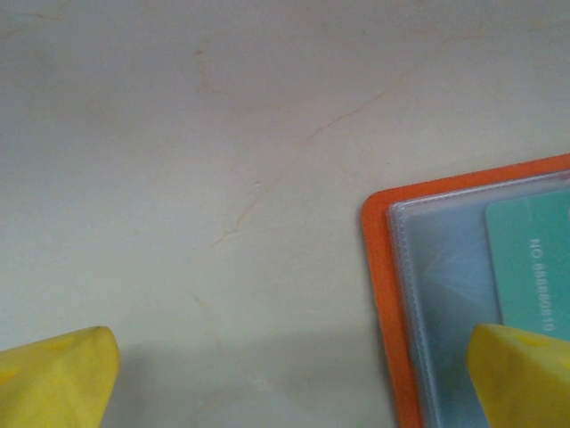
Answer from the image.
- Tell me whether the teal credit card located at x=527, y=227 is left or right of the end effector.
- Right.
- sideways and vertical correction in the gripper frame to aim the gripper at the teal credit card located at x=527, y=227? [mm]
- 70 millimeters right, 24 millimeters up.
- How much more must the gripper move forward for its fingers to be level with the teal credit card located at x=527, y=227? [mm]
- About 22 millimeters.
